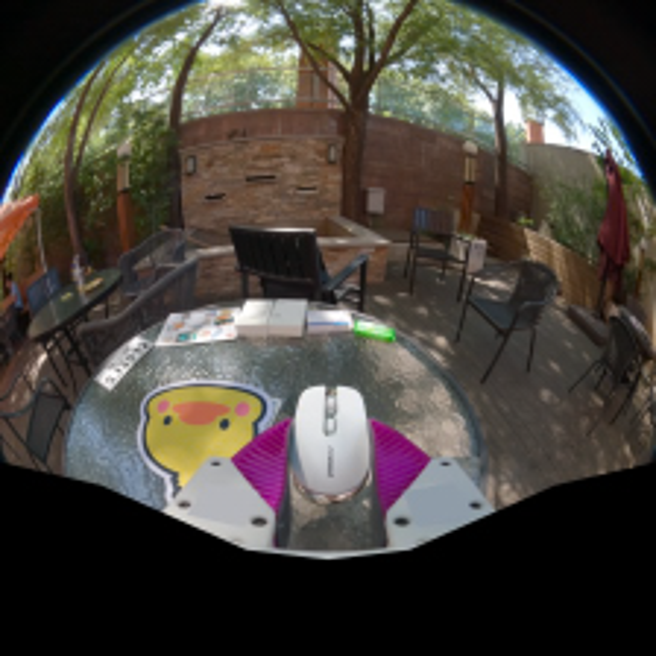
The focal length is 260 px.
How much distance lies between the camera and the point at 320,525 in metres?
0.232

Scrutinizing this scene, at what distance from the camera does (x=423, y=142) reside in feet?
12.178

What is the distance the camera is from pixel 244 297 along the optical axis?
1334 millimetres

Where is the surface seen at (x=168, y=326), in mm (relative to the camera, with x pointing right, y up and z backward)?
(-418, 2, -576)

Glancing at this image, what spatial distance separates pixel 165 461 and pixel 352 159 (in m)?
4.332

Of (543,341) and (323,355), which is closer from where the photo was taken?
(323,355)

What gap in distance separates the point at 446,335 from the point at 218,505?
2091mm

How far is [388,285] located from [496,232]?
11.864ft

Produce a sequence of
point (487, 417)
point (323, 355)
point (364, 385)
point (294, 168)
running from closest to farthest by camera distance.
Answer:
point (364, 385)
point (323, 355)
point (487, 417)
point (294, 168)

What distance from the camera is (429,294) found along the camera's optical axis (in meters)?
2.548

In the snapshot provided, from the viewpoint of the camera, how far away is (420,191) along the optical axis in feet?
14.063

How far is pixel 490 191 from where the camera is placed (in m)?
4.443

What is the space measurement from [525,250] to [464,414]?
5.060m

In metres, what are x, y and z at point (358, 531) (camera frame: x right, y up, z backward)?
(0.035, -0.239, -0.225)

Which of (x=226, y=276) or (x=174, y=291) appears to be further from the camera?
(x=226, y=276)

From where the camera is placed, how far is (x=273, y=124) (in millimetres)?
3034

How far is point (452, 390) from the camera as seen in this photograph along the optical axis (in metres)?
0.427

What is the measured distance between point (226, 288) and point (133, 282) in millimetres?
968

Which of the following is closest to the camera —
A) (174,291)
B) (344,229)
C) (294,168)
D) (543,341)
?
(174,291)

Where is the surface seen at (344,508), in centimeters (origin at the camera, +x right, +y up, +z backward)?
(1.9, -22.0, -25.4)

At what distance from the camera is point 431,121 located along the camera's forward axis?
3.459 m

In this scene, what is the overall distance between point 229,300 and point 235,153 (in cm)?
262.7
